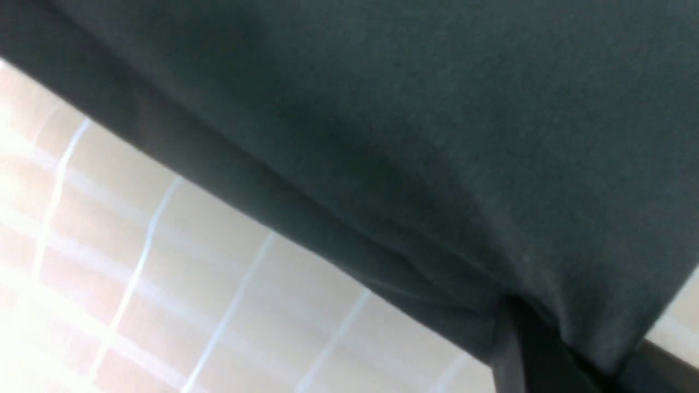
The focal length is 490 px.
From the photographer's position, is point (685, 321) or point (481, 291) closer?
point (481, 291)

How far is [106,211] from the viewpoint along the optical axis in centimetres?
22.5

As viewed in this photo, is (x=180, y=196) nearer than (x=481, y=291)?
No

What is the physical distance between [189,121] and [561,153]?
106mm

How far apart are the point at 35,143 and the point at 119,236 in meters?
0.056

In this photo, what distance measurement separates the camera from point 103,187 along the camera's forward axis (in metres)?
0.222

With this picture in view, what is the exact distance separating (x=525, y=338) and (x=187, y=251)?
0.169 metres

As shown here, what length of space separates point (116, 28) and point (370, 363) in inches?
6.33

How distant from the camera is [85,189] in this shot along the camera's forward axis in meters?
0.224

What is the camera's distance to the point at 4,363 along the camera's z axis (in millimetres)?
260

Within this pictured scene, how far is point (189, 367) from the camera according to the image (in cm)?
23.7

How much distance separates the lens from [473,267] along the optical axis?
0.436 ft

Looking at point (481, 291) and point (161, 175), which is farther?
point (161, 175)

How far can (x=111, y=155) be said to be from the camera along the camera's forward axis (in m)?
0.218

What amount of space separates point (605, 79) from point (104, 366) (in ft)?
0.826

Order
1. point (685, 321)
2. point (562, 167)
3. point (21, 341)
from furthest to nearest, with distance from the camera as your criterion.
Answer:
point (21, 341) > point (685, 321) > point (562, 167)

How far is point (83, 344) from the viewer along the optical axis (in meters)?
0.247

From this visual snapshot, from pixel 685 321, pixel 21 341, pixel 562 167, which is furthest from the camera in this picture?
pixel 21 341

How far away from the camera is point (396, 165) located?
134 millimetres

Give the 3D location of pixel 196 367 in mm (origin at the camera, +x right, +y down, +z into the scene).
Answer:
(-78, 77, 237)

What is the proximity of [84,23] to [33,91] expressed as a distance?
0.095 m

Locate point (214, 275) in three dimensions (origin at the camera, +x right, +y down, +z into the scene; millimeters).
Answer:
(-65, 31, 223)

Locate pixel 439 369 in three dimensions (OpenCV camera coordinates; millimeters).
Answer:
(34, 71, 213)
